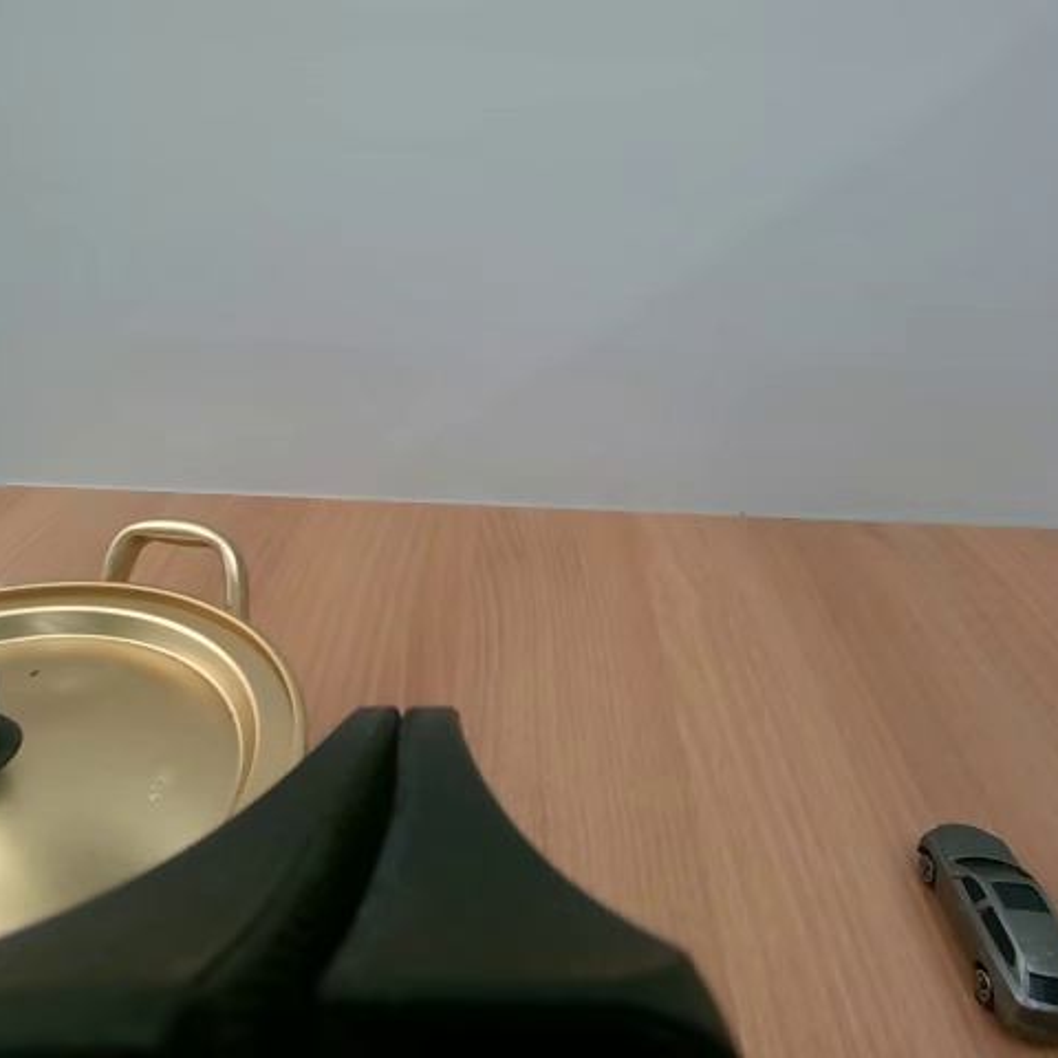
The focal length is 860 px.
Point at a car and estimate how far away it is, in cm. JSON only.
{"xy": [1028, 968], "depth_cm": 22.8}
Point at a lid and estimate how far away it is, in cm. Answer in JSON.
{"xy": [38, 684], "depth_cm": 23.8}
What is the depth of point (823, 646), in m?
0.389
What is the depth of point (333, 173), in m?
0.418
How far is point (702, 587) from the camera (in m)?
0.430
